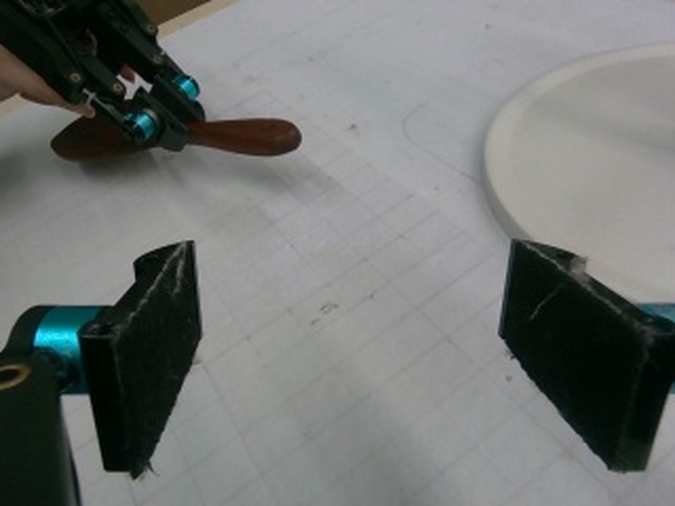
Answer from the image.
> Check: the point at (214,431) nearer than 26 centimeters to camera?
yes
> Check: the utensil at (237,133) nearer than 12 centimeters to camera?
no
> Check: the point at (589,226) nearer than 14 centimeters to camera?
no
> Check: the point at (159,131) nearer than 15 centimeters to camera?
no
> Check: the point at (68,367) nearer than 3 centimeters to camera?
no
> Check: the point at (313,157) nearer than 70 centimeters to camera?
yes
